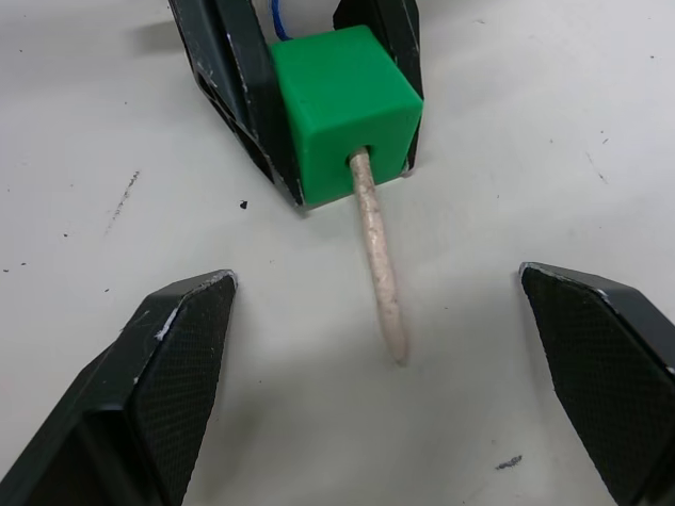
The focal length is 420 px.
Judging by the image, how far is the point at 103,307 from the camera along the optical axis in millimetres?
101

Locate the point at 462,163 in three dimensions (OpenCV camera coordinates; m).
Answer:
(0.036, -0.026, 0.120)

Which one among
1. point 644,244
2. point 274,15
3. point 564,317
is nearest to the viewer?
point 564,317

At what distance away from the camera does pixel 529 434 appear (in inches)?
3.53

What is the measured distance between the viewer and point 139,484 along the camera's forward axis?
0.061m

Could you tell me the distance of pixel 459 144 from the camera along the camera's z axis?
4.82 inches

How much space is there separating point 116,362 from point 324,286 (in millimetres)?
52

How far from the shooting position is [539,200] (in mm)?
115

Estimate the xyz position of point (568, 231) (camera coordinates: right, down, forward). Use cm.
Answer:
(6.2, -0.6, 11.1)

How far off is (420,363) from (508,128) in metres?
0.077

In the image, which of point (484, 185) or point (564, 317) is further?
point (484, 185)

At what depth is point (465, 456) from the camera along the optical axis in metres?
0.088

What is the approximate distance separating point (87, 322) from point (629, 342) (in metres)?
0.111

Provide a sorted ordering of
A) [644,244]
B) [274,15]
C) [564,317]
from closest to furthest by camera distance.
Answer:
[564,317]
[644,244]
[274,15]

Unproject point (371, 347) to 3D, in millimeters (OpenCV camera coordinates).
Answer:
(8, 22, 97)

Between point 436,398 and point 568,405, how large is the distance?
28 mm

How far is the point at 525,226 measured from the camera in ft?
0.366

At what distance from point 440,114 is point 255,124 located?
61 millimetres

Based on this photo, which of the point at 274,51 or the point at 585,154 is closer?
the point at 274,51

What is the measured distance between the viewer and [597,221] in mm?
113

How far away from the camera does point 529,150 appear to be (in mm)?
123

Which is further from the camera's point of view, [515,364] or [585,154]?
[585,154]
